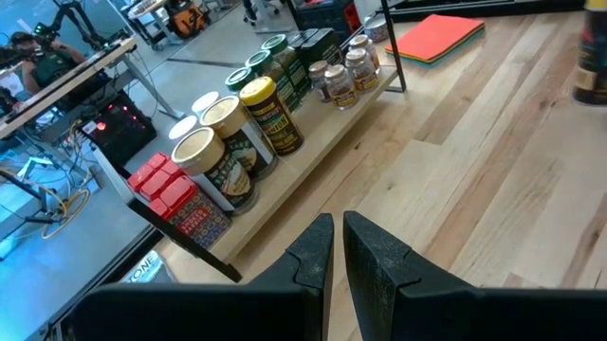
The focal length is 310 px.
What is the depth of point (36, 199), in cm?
284.3
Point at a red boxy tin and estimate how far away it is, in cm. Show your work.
Location: (182, 205)
Edges: (165, 188), (216, 239)
Size in pixels = sqrt((216 - 165)**2 + (239 - 188)**2) = 72 px
Physical size ~ 8.9 cm
Distance = focal length * physical size / size in pixels = 310 * 8.9 / 72 = 38.3 cm
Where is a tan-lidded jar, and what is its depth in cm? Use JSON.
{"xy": [201, 155], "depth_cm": 34.4}
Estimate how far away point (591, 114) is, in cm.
34.9
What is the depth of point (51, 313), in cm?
190.6
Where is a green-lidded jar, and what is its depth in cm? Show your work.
Location: (264, 66)
Edges: (254, 54), (299, 103)
Size in pixels = sqrt((299 - 254)**2 + (103 - 54)**2) = 67 px
Physical size ~ 10.6 cm
Distance = focal length * physical size / size in pixels = 310 * 10.6 / 67 = 49.0 cm
